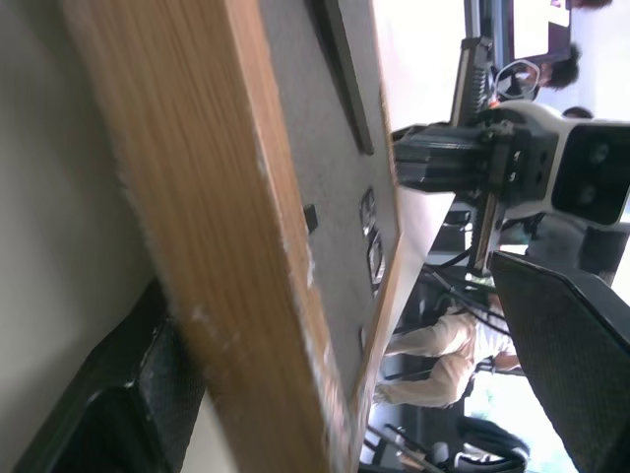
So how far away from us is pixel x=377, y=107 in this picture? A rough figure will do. Around 146 mm.
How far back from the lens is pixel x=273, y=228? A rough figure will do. Around 56 mm.
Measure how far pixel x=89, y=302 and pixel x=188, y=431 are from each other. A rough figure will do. Around 30 mm.
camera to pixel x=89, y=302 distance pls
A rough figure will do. Around 71 mm.
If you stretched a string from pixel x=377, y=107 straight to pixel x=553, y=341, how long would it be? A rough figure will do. Around 102 mm.
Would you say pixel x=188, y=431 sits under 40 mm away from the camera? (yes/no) No.
